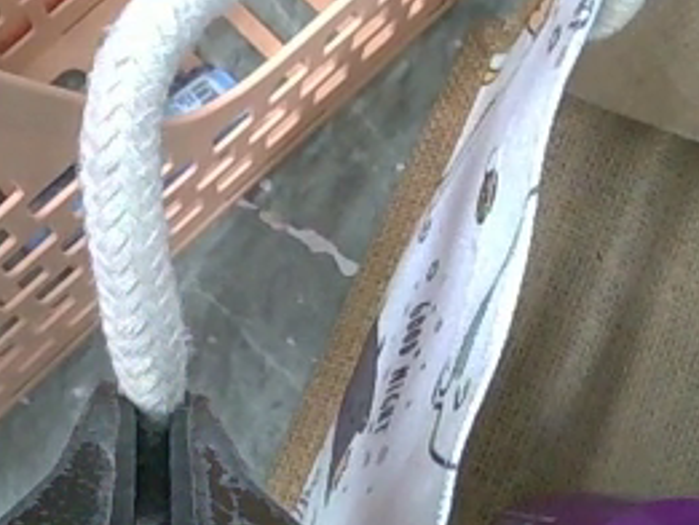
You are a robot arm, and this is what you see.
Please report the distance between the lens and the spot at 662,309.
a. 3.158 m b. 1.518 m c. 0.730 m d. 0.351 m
d. 0.351 m
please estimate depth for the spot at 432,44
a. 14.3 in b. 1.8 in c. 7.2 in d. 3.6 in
a. 14.3 in
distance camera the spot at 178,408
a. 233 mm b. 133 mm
b. 133 mm
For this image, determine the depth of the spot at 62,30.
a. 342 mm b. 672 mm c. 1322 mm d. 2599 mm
a. 342 mm
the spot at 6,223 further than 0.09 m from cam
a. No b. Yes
b. Yes
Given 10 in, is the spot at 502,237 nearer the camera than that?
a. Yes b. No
a. Yes
